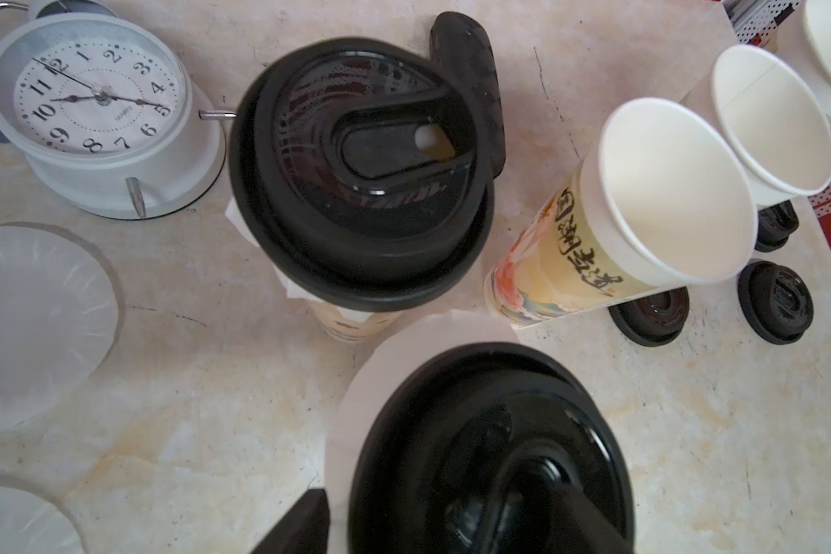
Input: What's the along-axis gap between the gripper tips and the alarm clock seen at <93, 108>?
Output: Roughly 19.0 centimetres.
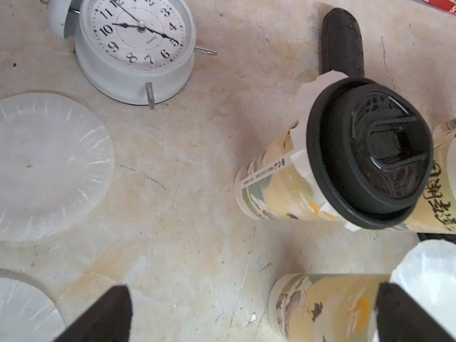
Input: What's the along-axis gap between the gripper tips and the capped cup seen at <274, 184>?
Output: Roughly 12.8 centimetres.
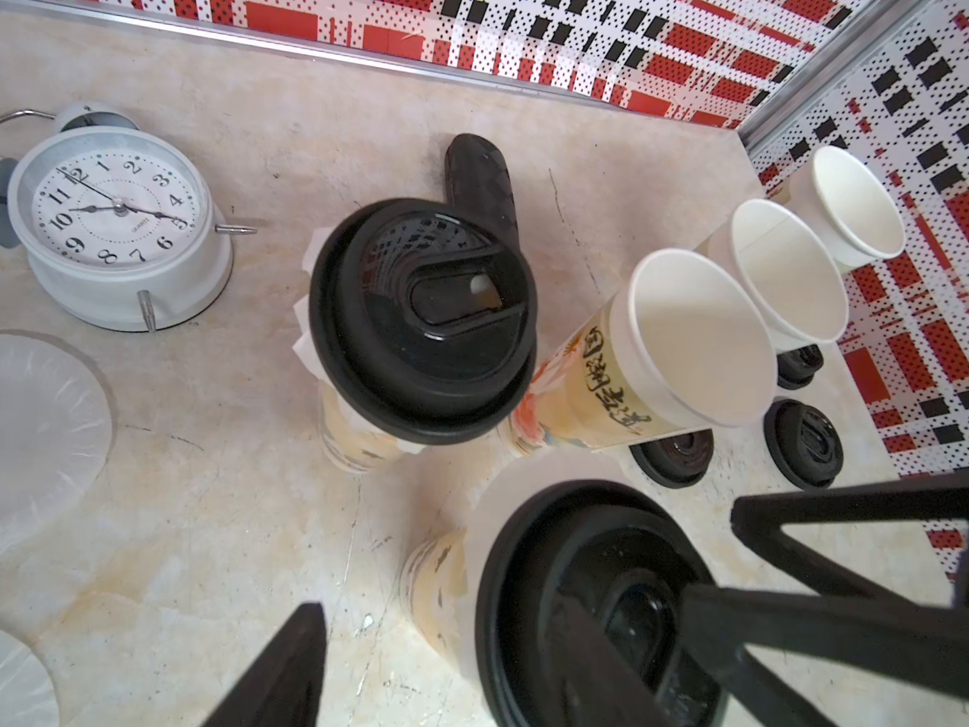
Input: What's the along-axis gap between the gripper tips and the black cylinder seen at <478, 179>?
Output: Roughly 35.4 centimetres.
